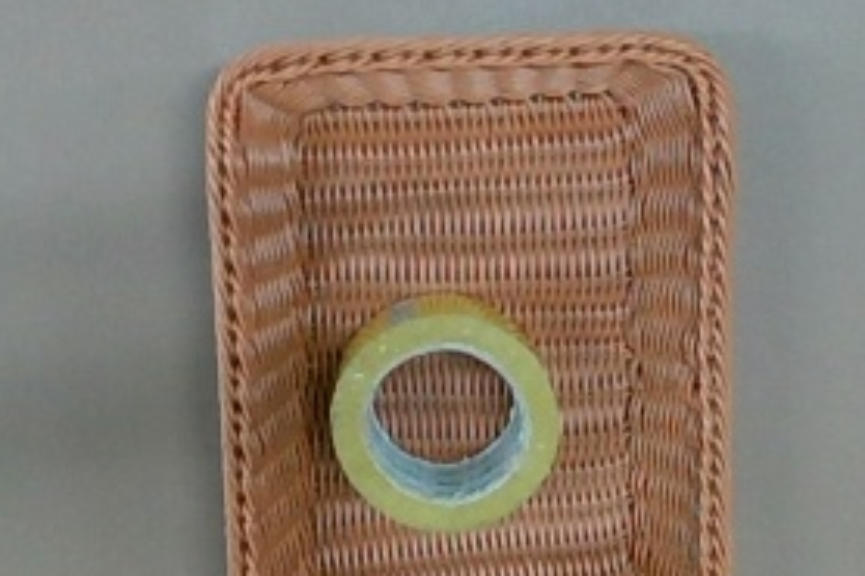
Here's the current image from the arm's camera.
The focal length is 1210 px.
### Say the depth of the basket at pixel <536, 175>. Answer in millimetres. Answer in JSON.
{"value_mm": 613}

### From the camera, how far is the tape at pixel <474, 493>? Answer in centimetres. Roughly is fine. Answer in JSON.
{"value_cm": 60}

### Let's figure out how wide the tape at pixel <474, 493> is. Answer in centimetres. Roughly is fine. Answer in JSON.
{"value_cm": 11}

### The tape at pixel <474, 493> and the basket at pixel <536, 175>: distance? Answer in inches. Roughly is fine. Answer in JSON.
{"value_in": 6}

